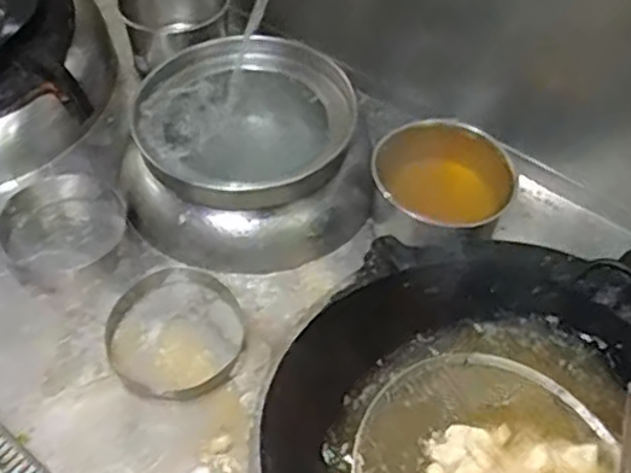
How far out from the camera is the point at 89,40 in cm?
122.6

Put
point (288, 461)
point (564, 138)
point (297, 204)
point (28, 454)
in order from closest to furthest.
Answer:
point (288, 461) → point (28, 454) → point (297, 204) → point (564, 138)

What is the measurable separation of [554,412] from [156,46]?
855 millimetres

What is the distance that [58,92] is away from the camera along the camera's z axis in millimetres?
1121

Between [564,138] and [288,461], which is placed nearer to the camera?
[288,461]

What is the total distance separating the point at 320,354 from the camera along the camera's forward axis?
79.6cm

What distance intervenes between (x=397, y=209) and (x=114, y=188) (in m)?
0.426

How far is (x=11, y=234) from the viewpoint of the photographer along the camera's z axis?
3.522 feet

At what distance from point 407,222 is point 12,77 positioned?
0.625 meters

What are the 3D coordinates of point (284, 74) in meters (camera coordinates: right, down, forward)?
(-0.046, -0.237, 1.095)

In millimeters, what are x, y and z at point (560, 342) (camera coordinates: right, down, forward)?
(270, 117, 842)

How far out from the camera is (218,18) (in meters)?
1.233

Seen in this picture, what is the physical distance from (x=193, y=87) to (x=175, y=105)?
0.047 metres

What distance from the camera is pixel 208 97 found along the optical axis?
1062mm

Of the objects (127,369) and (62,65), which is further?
(62,65)

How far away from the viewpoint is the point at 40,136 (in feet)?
3.748

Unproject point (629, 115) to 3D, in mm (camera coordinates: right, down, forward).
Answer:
(444, -172, 1086)

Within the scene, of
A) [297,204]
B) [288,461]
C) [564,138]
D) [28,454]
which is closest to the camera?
[288,461]

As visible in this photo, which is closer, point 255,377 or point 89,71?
point 255,377

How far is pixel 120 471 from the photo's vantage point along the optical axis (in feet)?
2.824

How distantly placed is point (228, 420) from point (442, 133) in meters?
0.474

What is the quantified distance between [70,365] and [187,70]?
46.1cm

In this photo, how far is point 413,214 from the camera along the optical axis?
40.10 inches
